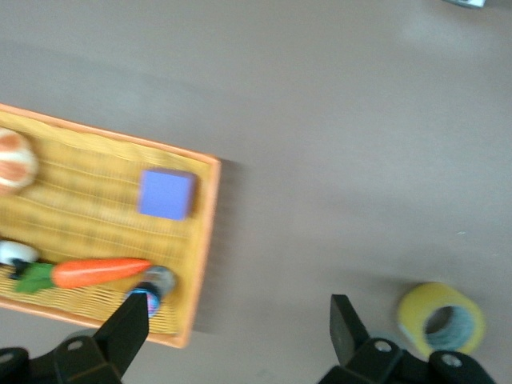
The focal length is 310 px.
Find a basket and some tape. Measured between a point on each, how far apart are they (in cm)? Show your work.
Basket: pixel (77, 214), depth ≈ 48.3 cm
Tape: pixel (461, 331), depth ≈ 49.4 cm
Offset in the image plane ≈ 63.9 cm
Depth offset = 49.4 - 48.3 = 1.1 cm
Straight-line distance = √(offset in the image plane² + depth offset²) = √(63.9² + 1.1²) = 63.9 cm
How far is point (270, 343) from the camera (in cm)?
52.2
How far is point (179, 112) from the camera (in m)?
0.469
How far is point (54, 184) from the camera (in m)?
0.476
